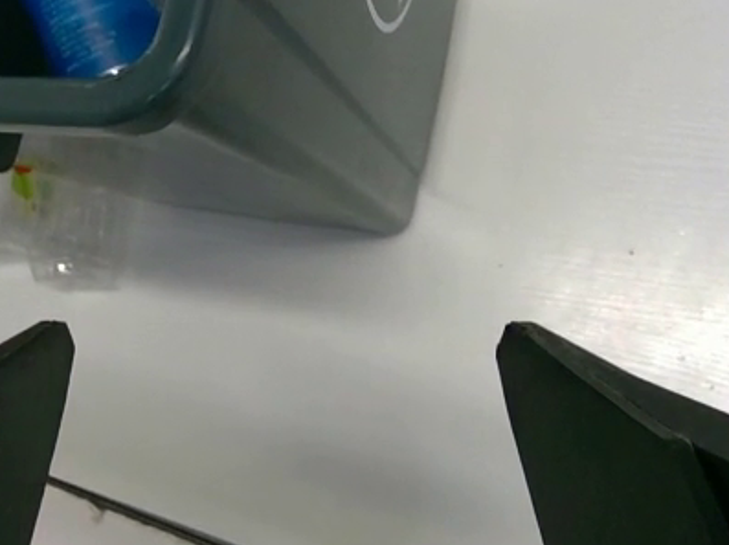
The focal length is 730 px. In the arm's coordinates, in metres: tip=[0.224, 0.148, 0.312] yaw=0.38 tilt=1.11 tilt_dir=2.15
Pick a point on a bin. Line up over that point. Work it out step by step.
Bin: at (329, 55)
Where the gripper would land: (486, 369)
Offset right in the image ≈ -0.018 m
Offset up in the image ≈ 0.105 m
Image right, in the arm's axes = (cos(yaw), sin(yaw)) = (cos(0.38), sin(0.38)) = (0.929, 0.371)
Image up, in the arm's axes = (-sin(yaw), cos(yaw)) = (-0.371, 0.929)
Move = offset right × image right + offset up × image up = -0.018 × (0.929, 0.371) + 0.105 × (-0.371, 0.929) = (-0.056, 0.091) m
Target = tip + move = (0.224, 0.148) + (-0.056, 0.091) = (0.168, 0.239) m
Length of the move = √((-0.056)² + 0.091²) = 0.107 m
Already lined up (within 0.02 m)? 0.107 ≥ 0.02, so no
